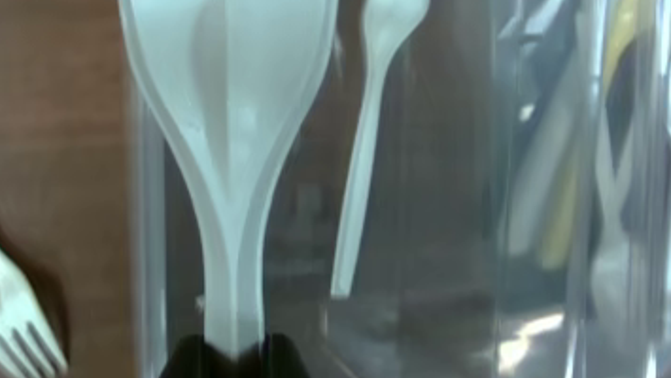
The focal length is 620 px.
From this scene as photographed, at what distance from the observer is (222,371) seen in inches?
3.49

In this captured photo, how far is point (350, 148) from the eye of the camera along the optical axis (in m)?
0.275

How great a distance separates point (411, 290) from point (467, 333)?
0.130ft

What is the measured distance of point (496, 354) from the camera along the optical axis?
0.325 meters

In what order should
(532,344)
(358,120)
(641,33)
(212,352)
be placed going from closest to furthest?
(212,352) → (358,120) → (641,33) → (532,344)

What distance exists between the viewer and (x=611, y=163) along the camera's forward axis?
0.320 m

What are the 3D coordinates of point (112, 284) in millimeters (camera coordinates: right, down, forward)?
(-95, 41, 253)

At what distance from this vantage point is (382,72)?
272 millimetres

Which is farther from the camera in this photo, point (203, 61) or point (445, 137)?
point (445, 137)

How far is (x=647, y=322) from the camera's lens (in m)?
0.351

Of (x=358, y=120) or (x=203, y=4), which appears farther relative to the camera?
(x=358, y=120)

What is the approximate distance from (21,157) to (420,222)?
178 millimetres

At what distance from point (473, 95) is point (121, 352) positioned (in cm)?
19.4

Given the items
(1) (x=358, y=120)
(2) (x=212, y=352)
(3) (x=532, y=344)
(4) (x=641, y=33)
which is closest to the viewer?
(2) (x=212, y=352)

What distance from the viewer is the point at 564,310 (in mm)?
332

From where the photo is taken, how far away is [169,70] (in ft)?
0.291

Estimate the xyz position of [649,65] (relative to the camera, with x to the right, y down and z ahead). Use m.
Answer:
(0.147, -0.059, 0.311)

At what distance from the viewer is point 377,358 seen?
0.993 ft

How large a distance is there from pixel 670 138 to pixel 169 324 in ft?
0.851

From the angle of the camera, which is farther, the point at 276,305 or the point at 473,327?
the point at 473,327

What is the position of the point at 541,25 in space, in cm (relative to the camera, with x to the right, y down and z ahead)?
(9.3, -7.5, 29.3)

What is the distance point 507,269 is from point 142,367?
0.585 ft
